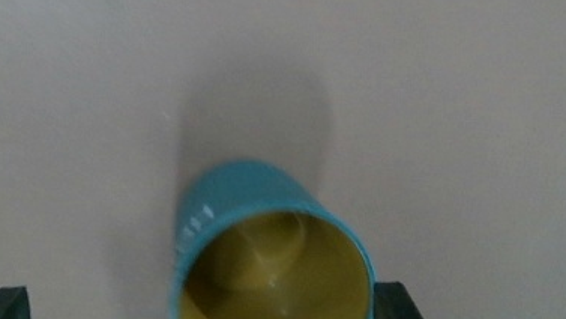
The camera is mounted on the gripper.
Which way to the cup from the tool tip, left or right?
right

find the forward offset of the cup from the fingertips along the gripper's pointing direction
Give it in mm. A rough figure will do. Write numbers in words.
one hundred twenty-seven millimetres

